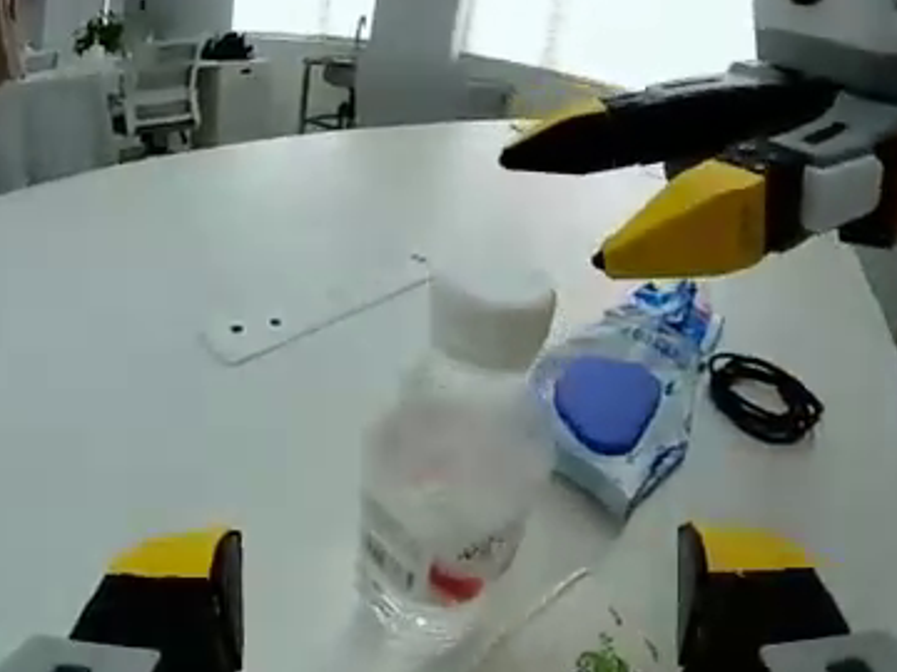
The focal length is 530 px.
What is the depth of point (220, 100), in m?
2.864
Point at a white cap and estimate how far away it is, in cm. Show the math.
Location: (492, 309)
Edges: (432, 314), (551, 314)
Size in pixels = 551 − 432 = 119 px
True size ≈ 3.0 cm
Depth = focal length × true size ÷ size in pixels = 530 × 3.0 ÷ 119 = 13.4 cm
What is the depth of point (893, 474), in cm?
34.0
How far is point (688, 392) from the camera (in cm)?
40.0
